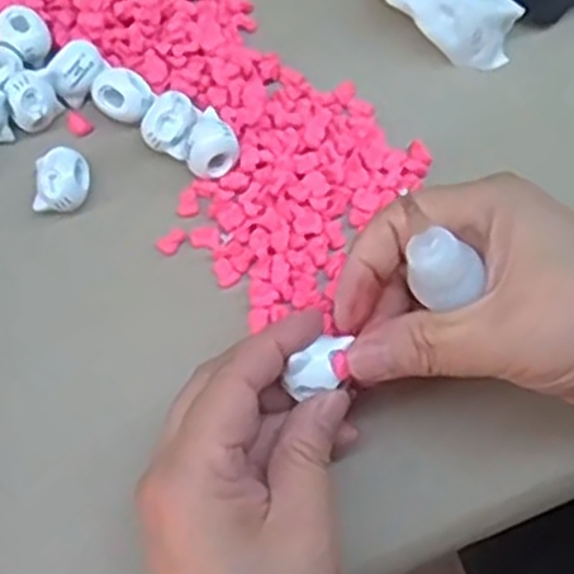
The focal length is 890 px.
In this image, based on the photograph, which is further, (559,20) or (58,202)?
(559,20)

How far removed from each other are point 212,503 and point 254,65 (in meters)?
0.208

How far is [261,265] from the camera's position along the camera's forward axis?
0.356 m

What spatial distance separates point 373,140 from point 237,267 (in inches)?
3.19

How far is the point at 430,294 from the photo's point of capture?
28.6cm

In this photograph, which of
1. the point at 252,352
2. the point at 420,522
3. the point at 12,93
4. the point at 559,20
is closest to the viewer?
the point at 252,352

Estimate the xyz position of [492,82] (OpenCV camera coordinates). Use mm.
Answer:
(92, -91, 405)

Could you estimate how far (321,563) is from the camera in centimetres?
27.1

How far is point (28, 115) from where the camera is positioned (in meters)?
0.365

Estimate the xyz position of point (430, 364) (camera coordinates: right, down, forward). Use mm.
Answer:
(46, 25, 287)

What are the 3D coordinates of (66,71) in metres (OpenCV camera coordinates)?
(-0.093, -0.091, 0.374)

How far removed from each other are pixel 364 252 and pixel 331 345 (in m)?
0.033

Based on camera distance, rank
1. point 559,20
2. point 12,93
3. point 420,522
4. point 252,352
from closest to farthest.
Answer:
point 252,352, point 420,522, point 12,93, point 559,20

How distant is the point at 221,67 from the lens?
38.8 centimetres

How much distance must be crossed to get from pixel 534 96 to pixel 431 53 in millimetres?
50

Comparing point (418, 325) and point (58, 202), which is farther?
point (58, 202)

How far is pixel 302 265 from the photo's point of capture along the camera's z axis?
14.04 inches

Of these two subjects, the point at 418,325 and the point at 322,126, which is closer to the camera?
the point at 418,325

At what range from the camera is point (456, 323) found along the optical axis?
0.923ft

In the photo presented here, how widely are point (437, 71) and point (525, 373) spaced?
17.8 centimetres

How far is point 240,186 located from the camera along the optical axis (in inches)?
14.49

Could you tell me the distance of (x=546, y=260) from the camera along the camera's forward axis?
282 mm

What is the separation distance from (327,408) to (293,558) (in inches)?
2.04
